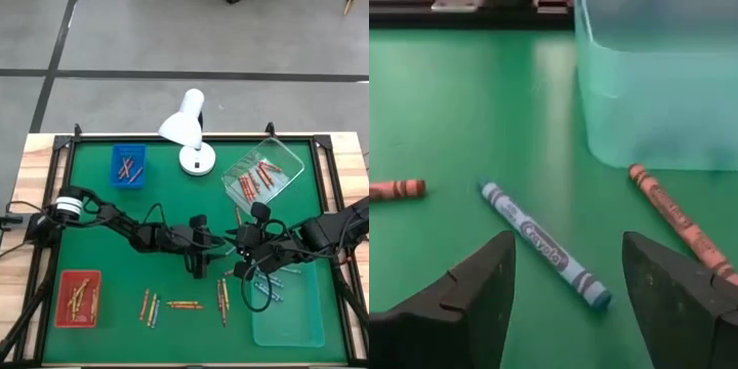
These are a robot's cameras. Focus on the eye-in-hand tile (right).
i need the depth for the blue crayon at (546, 244)
Roughly is fine. Answer: 14 centimeters
